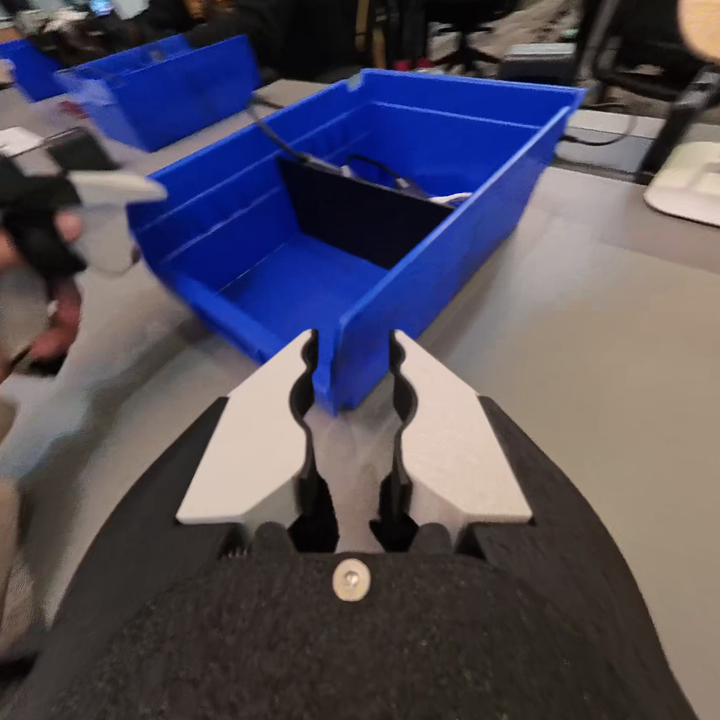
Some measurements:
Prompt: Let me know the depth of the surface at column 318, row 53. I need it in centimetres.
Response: 91.8 cm

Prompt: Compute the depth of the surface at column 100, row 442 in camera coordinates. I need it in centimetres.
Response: 22.0 cm

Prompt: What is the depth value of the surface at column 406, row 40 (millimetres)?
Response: 2269 mm

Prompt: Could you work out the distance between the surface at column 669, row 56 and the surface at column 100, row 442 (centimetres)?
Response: 175.9 cm

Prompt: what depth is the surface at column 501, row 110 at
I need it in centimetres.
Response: 27.6 cm

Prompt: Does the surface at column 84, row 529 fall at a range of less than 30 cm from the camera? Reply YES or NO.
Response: YES

